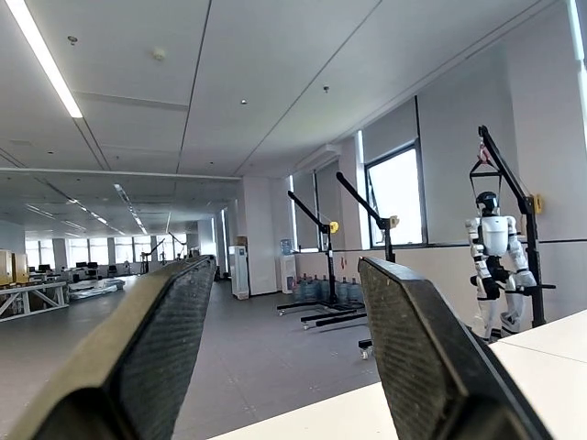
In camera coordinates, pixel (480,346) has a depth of 6.1 centimeters.
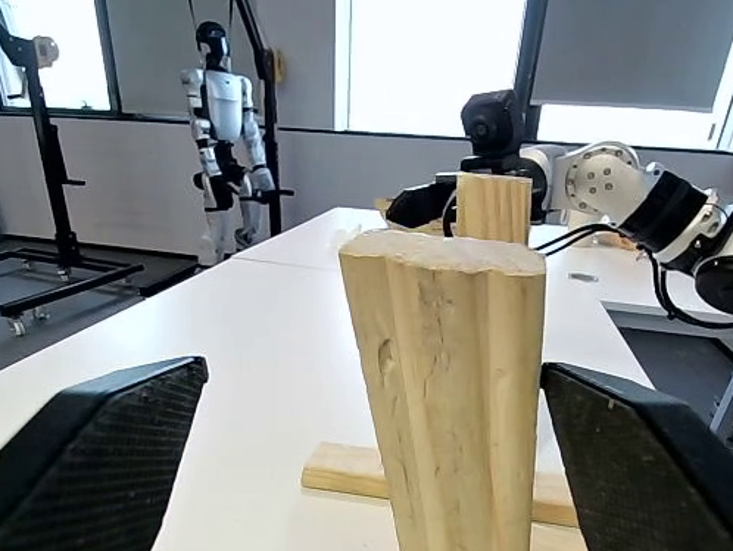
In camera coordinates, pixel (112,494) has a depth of 6.6 centimeters.
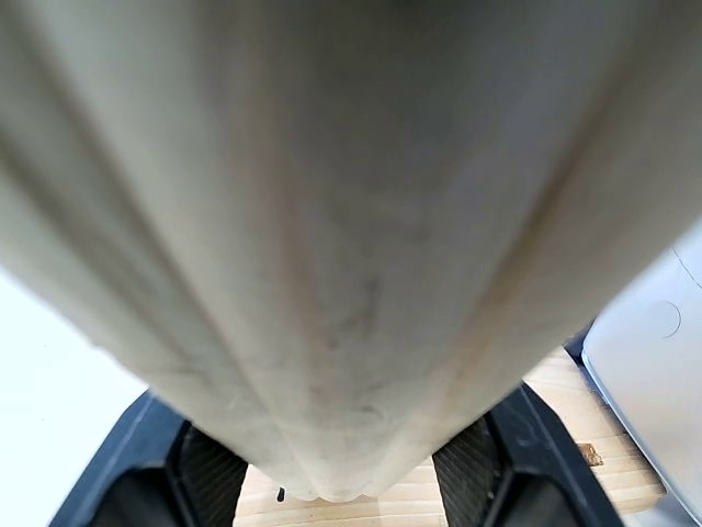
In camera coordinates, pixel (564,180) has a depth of 4.7 centimeters.
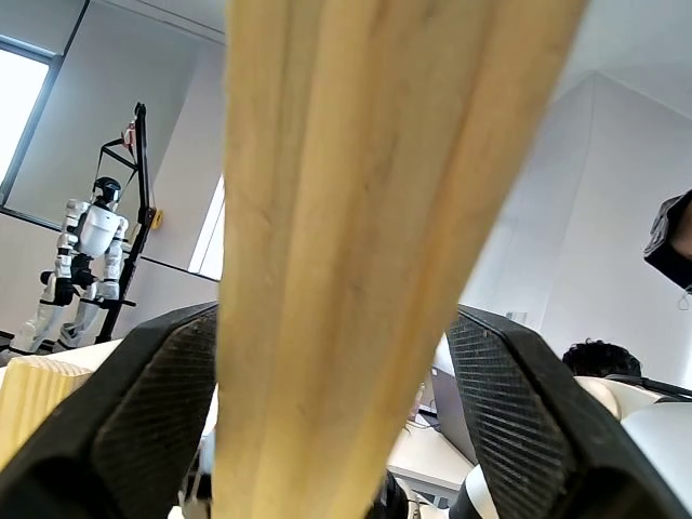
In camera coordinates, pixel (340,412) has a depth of 6.9 centimeters.
